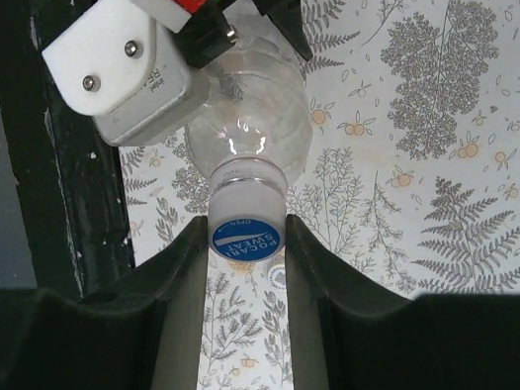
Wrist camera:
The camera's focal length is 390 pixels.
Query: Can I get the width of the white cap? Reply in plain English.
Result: About 1.1 inches, judging by the image.
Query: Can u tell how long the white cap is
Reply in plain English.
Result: Somewhere around 1.6 inches.
